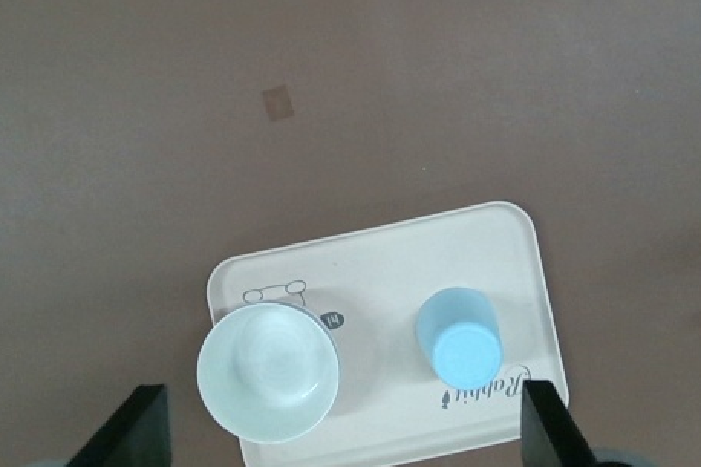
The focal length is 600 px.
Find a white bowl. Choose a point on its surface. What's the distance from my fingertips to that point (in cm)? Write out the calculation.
Where the fingertips would meet: pixel (348, 393), depth ≈ 16.4 cm
White bowl: pixel (270, 371), depth ≈ 53.3 cm
Forward = object depth - fingertip depth = 53.3 - 16.4 = 36.9 cm
Right of the fingertips ≈ -9.4 cm
Down from the fingertips ≈ 12.0 cm
Straight-line distance = sqrt(forward^2 + right^2 + down^2) = sqrt(36.9^2 + (-9.4)^2 + 12.0^2) = 39.9 cm
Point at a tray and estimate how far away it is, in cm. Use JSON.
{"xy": [397, 256], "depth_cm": 54.7}
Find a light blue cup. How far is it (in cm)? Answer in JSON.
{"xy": [461, 334], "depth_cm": 46.2}
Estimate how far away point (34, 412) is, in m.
0.552
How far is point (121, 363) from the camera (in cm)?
55.1
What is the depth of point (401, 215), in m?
0.548
